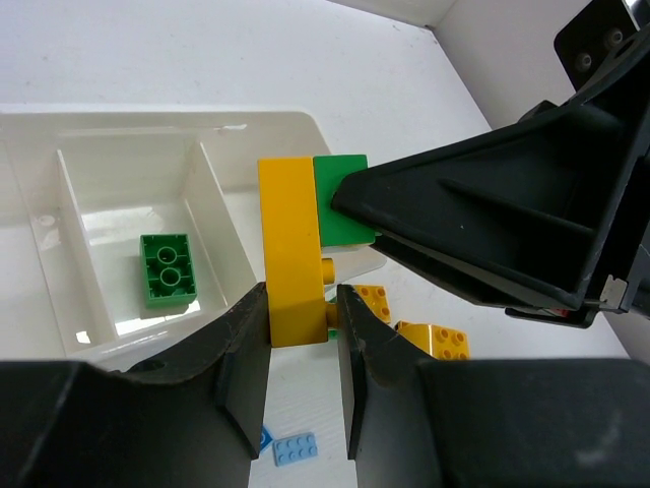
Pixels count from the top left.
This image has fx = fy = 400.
Operator: Which of the two, the yellow brick or the table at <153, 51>, is further from the camera?
Robot: The table
Operator: Guess the length of the blue lego. Measure in centimeters.
Robot: Approximately 3 centimetres
Operator: Guess how far the white tray is from the lens. Measure in centimeters.
Robot: Approximately 31 centimetres
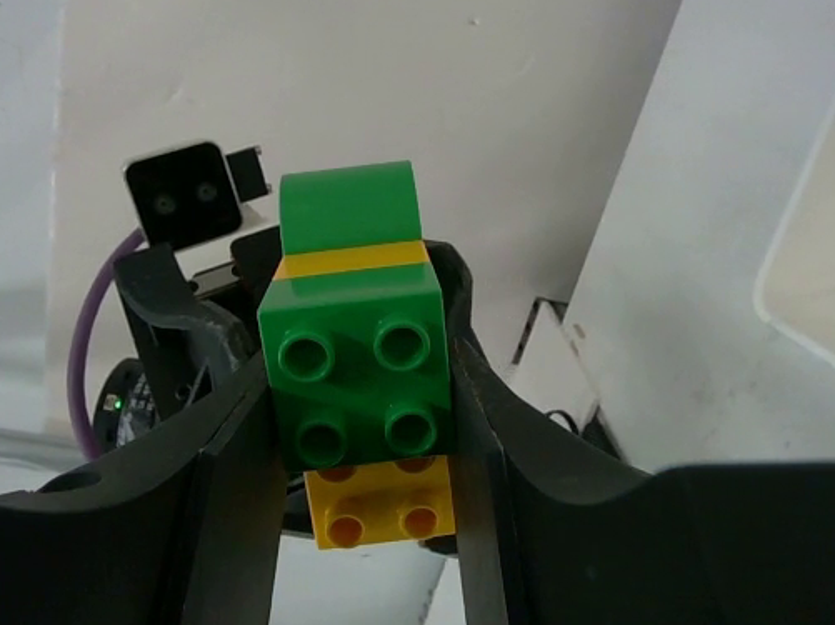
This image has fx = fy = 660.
Operator: Which of the two, the yellow brick at <379, 504> or the green brick at <354, 379>, is further from the camera?
Robot: The yellow brick
